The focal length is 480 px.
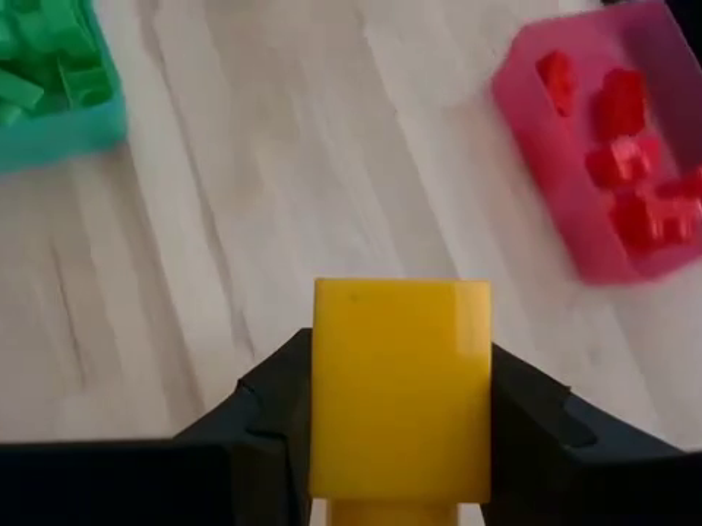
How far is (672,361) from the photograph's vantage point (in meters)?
0.460

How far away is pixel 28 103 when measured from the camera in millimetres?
326

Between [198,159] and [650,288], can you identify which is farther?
[650,288]

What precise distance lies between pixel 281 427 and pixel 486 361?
0.126ft

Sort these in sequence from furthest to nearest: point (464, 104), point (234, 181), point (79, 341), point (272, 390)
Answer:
point (464, 104), point (234, 181), point (79, 341), point (272, 390)

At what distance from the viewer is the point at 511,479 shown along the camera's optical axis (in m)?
0.071

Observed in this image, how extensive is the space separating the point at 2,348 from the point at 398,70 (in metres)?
0.402

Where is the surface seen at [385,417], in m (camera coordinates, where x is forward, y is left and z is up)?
(0.078, -0.006, -0.025)

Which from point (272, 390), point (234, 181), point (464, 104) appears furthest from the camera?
point (464, 104)

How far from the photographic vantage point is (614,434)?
0.061 metres

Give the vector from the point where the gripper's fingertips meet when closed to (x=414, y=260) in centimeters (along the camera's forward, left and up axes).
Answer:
(30.8, -4.5, 2.1)

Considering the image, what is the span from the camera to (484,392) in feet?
0.260

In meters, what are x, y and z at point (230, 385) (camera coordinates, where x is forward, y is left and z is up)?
(0.356, 0.091, -0.092)

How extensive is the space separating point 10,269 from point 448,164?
1.206ft

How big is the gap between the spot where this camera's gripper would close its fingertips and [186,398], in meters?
0.283

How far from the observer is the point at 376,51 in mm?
459

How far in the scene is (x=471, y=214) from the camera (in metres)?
0.442

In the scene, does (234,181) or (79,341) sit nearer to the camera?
(79,341)

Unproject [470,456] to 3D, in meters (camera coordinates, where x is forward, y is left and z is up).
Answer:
(0.077, -0.019, -0.032)

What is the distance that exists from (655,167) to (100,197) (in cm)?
52.3

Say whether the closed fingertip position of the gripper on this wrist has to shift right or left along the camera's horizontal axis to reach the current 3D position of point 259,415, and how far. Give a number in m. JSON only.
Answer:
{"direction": "left", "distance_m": 0.023}

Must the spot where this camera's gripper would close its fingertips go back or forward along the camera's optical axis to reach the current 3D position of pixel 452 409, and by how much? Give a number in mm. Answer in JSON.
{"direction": "back", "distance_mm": 31}

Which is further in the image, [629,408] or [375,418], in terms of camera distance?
[629,408]

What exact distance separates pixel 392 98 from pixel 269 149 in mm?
131

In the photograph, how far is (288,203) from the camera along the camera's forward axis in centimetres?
40.0

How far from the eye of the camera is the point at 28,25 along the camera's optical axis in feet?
1.051

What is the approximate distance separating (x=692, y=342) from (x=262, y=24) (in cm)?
51.9
